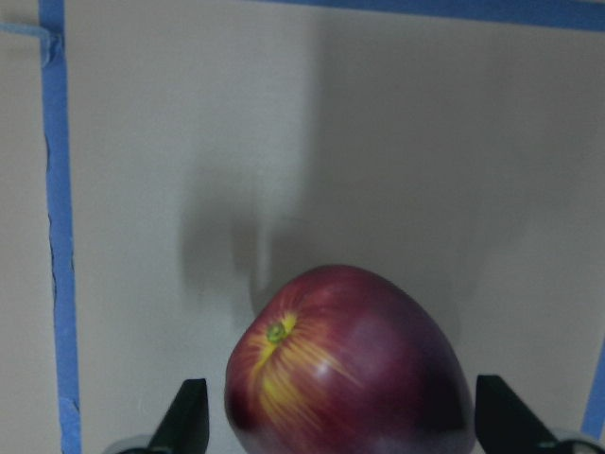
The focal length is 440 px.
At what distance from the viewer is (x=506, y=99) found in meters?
0.164

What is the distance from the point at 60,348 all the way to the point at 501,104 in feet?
0.683

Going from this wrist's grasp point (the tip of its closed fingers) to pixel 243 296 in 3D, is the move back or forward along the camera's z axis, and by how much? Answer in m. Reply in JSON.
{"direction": "forward", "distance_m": 0.024}

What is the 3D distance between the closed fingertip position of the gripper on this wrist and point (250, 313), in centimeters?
4.9

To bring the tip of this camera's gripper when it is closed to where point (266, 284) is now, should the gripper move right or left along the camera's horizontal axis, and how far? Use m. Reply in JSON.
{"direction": "left", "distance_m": 0.029}

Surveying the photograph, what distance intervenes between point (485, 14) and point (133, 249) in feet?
0.529

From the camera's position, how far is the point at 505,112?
0.165 meters

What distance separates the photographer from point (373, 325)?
134 mm

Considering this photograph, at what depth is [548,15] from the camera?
156 mm

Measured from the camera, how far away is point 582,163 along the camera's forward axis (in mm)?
170

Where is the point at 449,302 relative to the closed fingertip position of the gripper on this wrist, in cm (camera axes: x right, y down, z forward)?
(4.8, -2.7, 2.4)

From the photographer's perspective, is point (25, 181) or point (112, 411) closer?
point (25, 181)

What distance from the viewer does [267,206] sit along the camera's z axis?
0.574 ft

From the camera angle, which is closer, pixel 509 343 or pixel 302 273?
pixel 302 273

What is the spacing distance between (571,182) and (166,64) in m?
0.162

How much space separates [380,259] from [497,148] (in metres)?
0.063

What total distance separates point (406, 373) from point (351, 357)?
0.058ft

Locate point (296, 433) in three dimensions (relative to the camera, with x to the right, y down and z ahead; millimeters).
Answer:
(-3, 59, 127)

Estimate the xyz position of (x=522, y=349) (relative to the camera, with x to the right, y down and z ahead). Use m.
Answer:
(0.094, 0.052, 0.189)

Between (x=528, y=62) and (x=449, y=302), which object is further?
(x=449, y=302)

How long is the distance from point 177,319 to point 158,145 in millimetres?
73

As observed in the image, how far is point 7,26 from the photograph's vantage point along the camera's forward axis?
0.159 m

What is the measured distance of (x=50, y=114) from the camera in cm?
16.8

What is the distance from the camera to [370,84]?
0.163 meters

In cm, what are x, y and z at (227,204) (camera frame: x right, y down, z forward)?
(-3.1, -1.0, 17.5)
